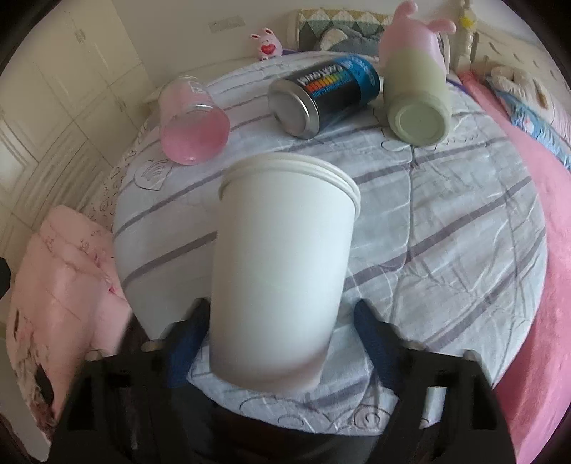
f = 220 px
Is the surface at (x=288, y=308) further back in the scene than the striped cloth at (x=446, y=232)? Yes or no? no
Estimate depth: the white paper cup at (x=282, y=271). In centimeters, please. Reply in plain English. Seen from the camera, the white paper cup at (x=282, y=271) lies at a depth of 7.9 cm.
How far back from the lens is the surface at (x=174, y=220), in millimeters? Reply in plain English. The estimated depth of the surface at (x=174, y=220) from the camera is 165 mm.
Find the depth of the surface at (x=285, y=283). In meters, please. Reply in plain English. The surface at (x=285, y=283) is at a depth of 0.078 m.
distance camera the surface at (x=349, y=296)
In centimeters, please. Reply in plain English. Looking through the camera, the surface at (x=349, y=296) is about 11.9 cm away.
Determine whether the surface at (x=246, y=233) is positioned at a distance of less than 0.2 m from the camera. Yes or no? yes
